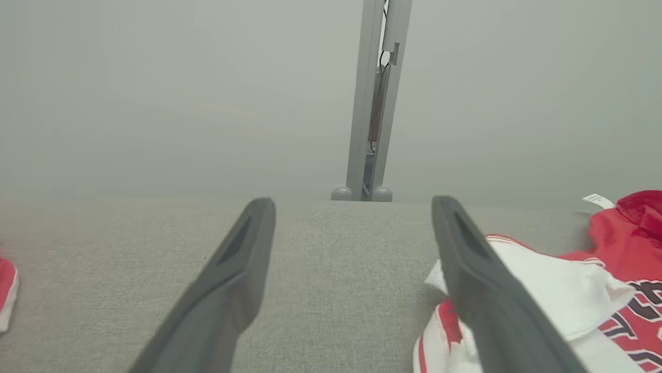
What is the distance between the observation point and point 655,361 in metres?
0.235

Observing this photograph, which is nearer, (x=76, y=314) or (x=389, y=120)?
(x=76, y=314)

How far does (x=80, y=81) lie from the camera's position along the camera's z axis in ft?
2.055

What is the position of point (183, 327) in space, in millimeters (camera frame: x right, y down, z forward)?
(-24, 23, 67)

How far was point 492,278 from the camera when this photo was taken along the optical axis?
0.244 feet

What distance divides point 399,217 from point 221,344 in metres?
0.344

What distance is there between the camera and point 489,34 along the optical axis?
60.2cm

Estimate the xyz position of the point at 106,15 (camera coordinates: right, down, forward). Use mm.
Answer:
(-326, -248, 581)

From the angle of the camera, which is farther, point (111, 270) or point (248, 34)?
point (248, 34)

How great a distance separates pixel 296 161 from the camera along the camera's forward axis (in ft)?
2.286

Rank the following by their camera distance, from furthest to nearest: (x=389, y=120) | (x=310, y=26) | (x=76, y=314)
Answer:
(x=389, y=120)
(x=310, y=26)
(x=76, y=314)

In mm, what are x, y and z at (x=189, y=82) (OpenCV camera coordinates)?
(-221, -163, 629)

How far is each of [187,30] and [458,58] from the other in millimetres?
420

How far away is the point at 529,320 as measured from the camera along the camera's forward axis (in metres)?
0.066

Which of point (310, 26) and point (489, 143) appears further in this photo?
point (489, 143)

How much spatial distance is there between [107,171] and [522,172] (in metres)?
0.746

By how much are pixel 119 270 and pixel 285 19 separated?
0.429 metres

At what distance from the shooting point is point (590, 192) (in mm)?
731

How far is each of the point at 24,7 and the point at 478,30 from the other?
0.672 m

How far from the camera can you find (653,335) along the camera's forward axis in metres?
0.254

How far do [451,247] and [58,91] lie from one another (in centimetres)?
73.1

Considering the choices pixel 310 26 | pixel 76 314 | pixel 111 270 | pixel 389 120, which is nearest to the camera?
pixel 76 314

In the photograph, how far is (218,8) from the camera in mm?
577
